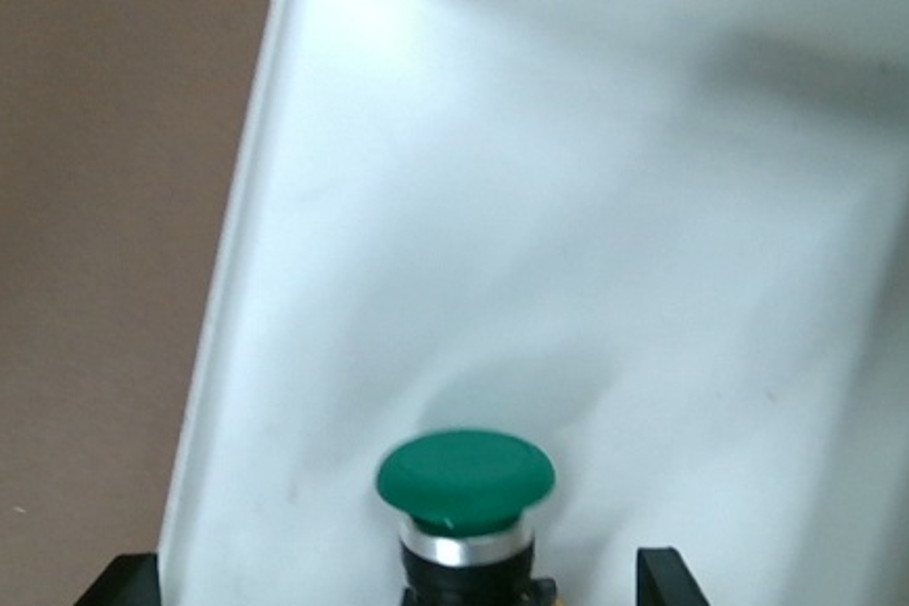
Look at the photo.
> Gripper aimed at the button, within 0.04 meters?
Yes.
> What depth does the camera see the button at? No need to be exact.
That's 0.17 meters.
